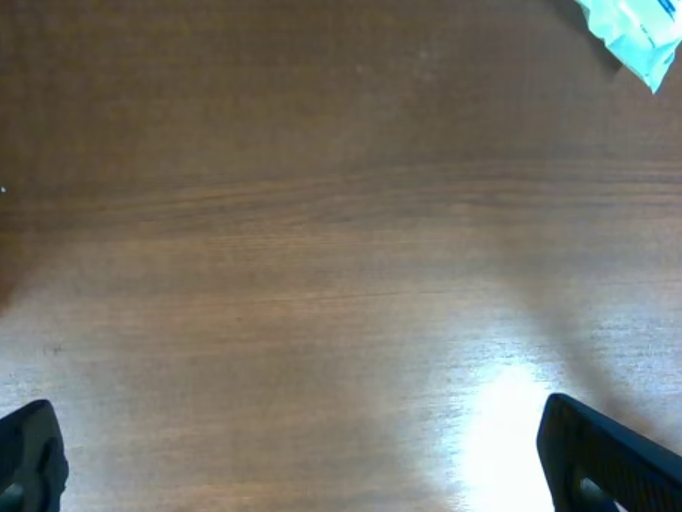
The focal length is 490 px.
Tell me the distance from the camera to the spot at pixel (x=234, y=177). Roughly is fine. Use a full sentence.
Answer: The distance between the lens and the spot at pixel (x=234, y=177) is 367 millimeters.
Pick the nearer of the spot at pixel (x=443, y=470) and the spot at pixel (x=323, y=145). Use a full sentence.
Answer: Of the two, the spot at pixel (x=443, y=470) and the spot at pixel (x=323, y=145), the one nearest the camera is the spot at pixel (x=323, y=145).
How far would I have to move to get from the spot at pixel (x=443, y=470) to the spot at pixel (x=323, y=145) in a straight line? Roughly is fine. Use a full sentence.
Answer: The Euclidean distance from the spot at pixel (x=443, y=470) to the spot at pixel (x=323, y=145) measures 304 millimeters.
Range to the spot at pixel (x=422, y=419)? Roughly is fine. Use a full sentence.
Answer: From where the picture was taken, the spot at pixel (x=422, y=419) is about 430 millimeters away.
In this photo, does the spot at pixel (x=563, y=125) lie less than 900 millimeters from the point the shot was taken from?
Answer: yes
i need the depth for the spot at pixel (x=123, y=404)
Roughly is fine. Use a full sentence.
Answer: The estimated depth of the spot at pixel (x=123, y=404) from the camera is 385 millimeters.
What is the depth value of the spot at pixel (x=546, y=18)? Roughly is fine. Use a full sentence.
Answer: The depth at the spot at pixel (x=546, y=18) is 385 millimeters.
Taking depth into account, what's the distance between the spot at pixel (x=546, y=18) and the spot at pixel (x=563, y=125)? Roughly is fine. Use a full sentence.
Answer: Going straight from the spot at pixel (x=546, y=18) to the spot at pixel (x=563, y=125) covers 83 millimeters.
